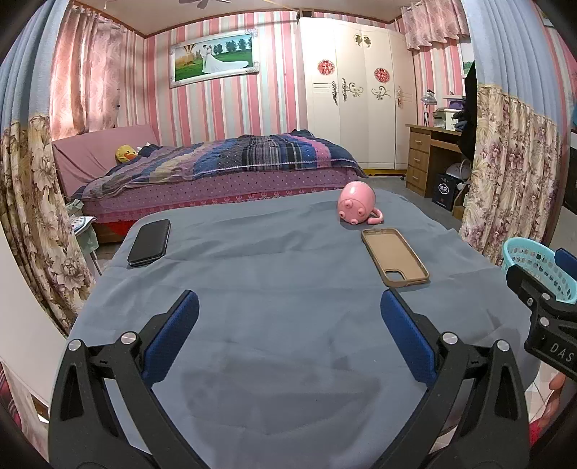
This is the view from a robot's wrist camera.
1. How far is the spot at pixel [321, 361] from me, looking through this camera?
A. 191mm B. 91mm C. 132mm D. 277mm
A. 191mm
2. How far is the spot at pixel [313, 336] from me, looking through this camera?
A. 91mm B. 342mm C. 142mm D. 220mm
D. 220mm
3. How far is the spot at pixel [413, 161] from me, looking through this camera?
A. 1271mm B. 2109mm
B. 2109mm
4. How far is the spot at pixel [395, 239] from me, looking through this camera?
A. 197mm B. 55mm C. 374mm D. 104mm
C. 374mm
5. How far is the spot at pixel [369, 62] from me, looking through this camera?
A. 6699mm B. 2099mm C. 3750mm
B. 2099mm
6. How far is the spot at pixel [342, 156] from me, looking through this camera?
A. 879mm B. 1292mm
B. 1292mm
